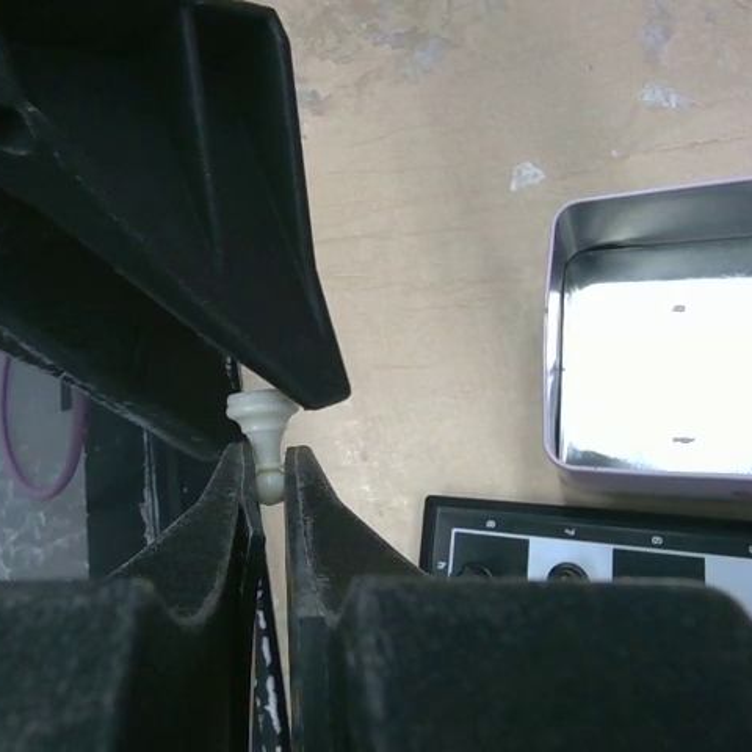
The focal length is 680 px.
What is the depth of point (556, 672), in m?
0.031
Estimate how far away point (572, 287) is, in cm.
31.8
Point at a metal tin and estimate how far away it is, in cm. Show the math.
Location: (738, 337)
Edge pixels: (737, 182), (737, 495)
Apparent span = 495 - 182 = 313 px
Actual span: about 11.7 cm
Depth = focal length * actual span / apparent span = 680 * 11.7 / 313 = 25.4 cm
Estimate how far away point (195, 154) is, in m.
0.125
